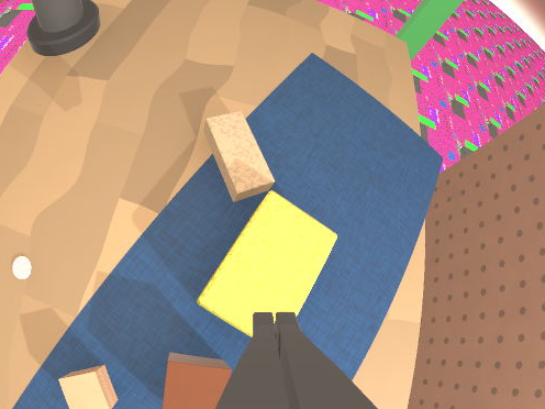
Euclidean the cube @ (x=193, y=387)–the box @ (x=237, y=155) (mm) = 175
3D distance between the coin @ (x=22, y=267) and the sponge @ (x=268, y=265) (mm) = 193
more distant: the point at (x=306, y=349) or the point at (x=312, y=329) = point at (x=312, y=329)
